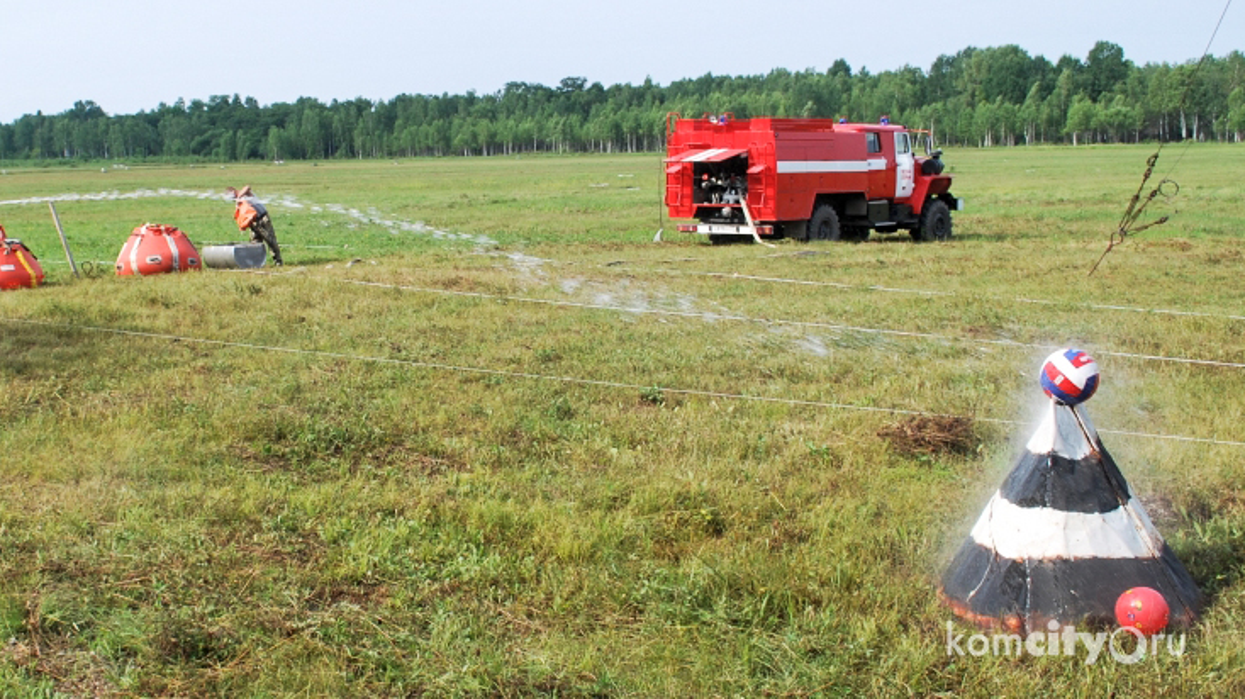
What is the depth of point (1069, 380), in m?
4.531
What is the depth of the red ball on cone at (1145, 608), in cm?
444.5
